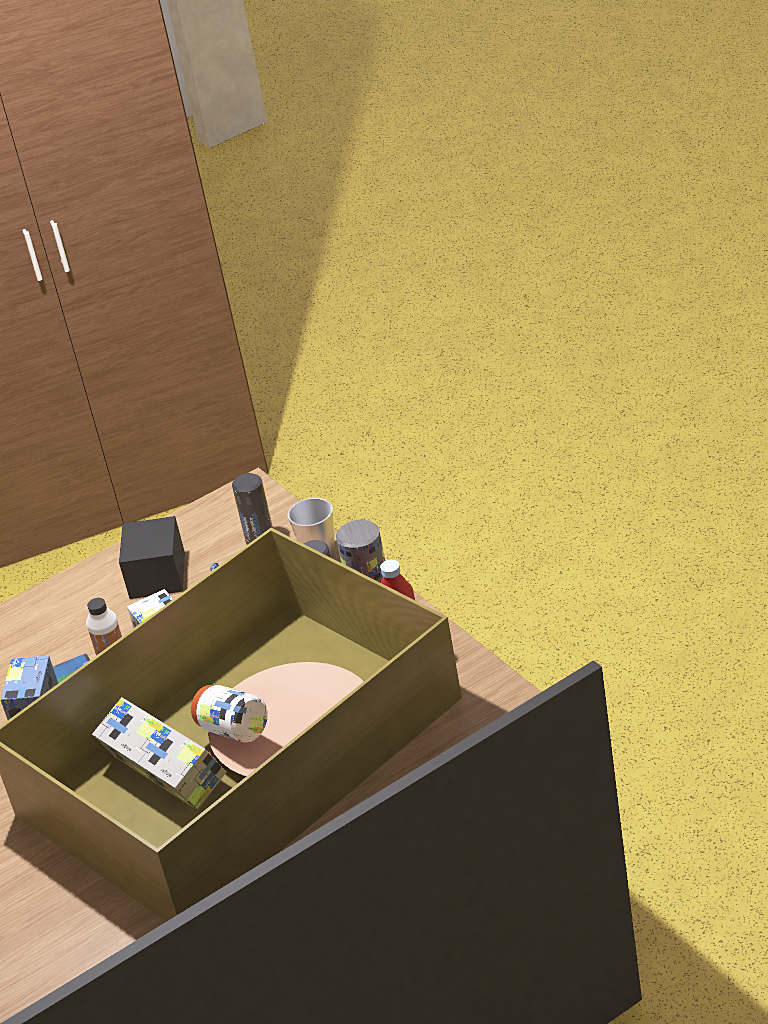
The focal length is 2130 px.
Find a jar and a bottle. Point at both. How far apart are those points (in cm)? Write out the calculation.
Jar: pixel (229, 712), depth: about 326.1 cm
Bottle: pixel (102, 625), depth: about 351.0 cm
Offset in the image plane: about 25.7 cm
Depth offset = 351.0 - 326.1 = 24.9 cm
Straight-line distance = sqrt(offset in the image plane^2 + depth offset^2) = sqrt(25.7^2 + 24.9^2) = 35.8 cm
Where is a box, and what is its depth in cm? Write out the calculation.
Position in the image: (159, 753)
Edges: (144, 775), (174, 730)
Apparent size = sqrt((174 - 144)^2 + (775 - 730)^2) = 54 px
Physical size: about 8.2 cm
Depth = focal length * physical size / apparent size = 2130 * 8.2 / 54 = 323.4 cm
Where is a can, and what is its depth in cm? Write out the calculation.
Position in the image: (361, 547)
Edges: (340, 556), (382, 548)
Apparent size = sqrt((382 - 340)^2 + (556 - 548)^2) = 43 px
Physical size: about 7.2 cm
Depth = focal length * physical size / apparent size = 2130 * 7.2 / 43 = 356.7 cm
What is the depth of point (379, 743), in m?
3.248
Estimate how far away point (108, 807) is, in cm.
328.7
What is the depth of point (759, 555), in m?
4.486
